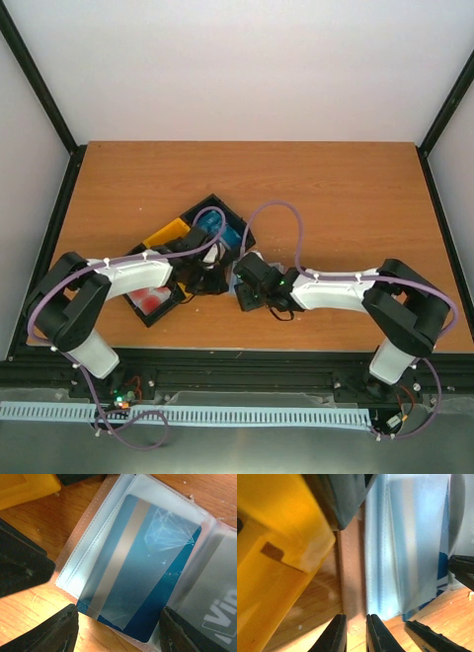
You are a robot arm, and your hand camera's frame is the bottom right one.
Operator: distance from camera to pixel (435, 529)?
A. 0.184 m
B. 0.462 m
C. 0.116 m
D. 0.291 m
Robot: C
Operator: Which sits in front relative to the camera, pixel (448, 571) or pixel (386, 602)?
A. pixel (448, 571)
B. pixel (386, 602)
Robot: B
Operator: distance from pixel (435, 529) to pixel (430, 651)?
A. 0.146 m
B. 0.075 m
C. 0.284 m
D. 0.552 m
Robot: B
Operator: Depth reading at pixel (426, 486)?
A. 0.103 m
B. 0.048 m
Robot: A
